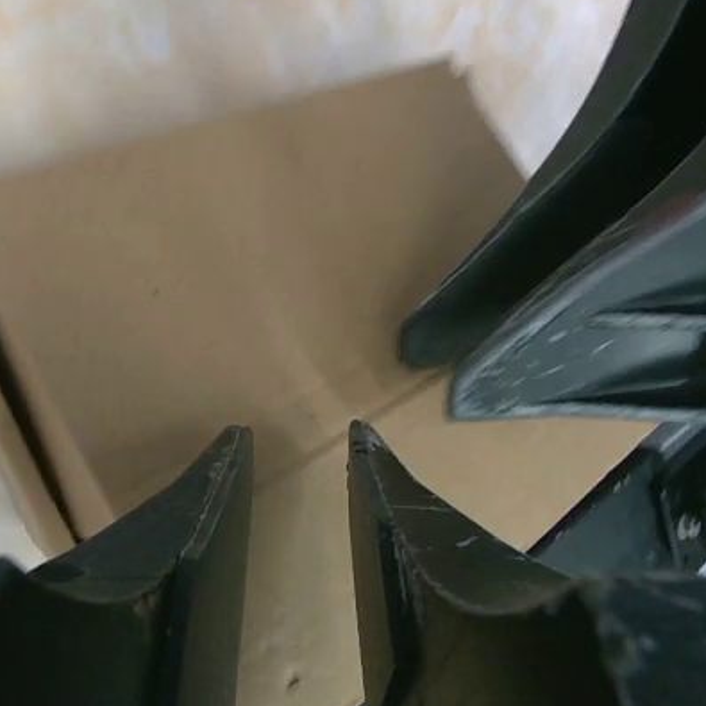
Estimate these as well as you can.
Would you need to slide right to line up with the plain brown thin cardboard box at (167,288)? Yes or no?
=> no
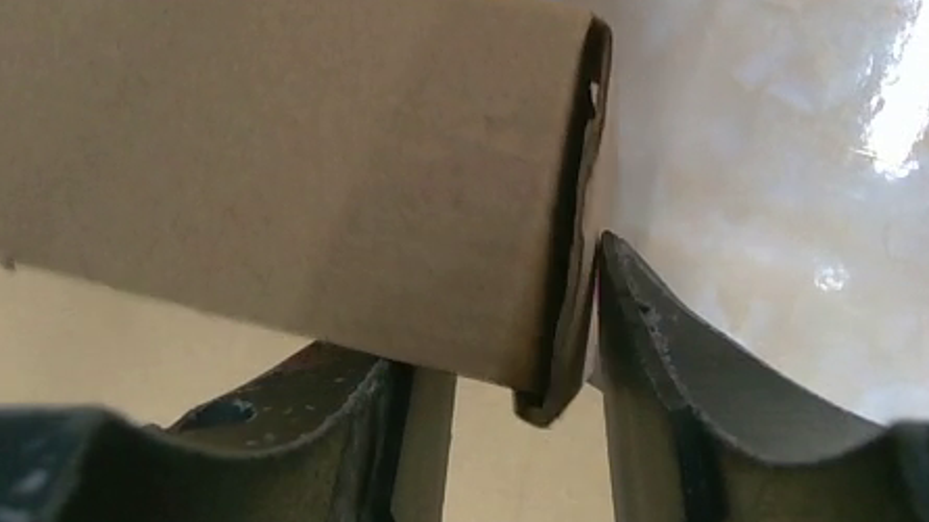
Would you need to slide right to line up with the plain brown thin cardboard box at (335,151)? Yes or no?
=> no
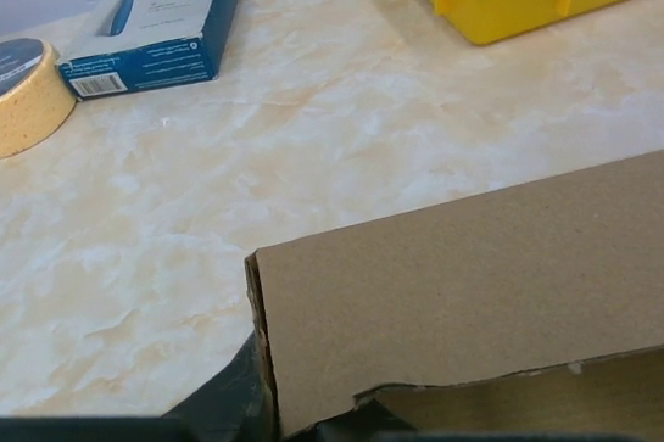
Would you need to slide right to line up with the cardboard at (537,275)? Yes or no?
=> yes
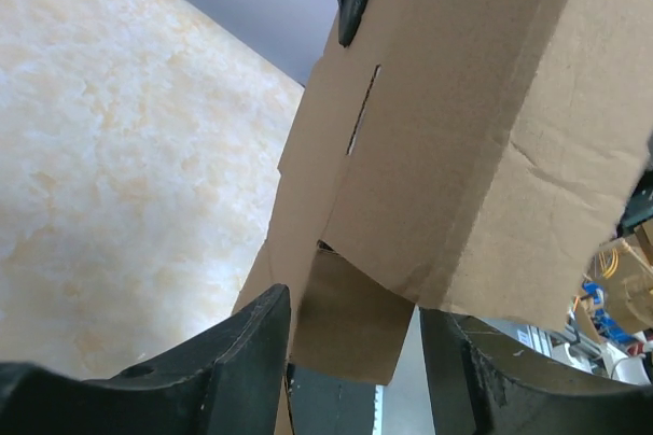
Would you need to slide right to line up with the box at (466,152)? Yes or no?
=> yes
